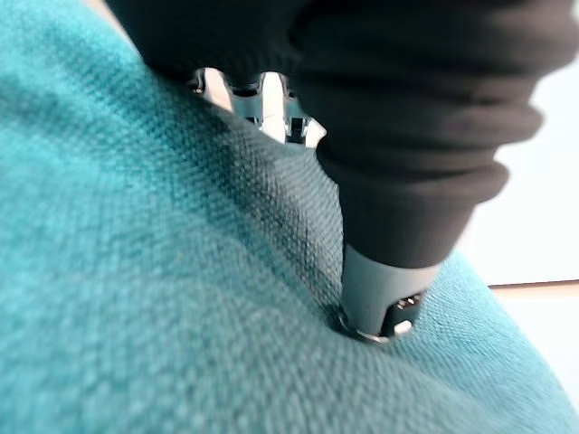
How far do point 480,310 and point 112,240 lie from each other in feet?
0.46

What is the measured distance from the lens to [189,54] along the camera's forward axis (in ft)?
0.26

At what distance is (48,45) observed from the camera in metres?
0.09

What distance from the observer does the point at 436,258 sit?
0.07 m

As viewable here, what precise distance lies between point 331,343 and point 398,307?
0.072ft

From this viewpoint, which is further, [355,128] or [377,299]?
[377,299]

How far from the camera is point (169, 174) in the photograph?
86 mm

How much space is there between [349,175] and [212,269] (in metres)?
0.04

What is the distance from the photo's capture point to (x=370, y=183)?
0.06m

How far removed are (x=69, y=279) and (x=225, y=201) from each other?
4.7 cm

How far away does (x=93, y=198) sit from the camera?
0.07 metres

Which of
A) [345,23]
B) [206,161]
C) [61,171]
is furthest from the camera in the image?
[206,161]

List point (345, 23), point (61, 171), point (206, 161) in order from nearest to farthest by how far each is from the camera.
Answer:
1. point (345, 23)
2. point (61, 171)
3. point (206, 161)

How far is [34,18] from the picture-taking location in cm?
8.8

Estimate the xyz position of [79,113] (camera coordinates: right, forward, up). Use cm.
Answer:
(-6.5, 8.2, 3.4)

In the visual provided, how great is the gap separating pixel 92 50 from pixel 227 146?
54 mm

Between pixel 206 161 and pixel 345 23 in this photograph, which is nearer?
pixel 345 23

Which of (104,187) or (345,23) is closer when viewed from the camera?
(345,23)

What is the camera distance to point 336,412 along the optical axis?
2.42 inches

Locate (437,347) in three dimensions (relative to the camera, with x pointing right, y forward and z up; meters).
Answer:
(0.050, 0.097, -0.044)

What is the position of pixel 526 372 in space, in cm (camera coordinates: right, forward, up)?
(9.0, 10.5, -5.8)

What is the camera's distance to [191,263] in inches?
2.84

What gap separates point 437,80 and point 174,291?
6.9 cm
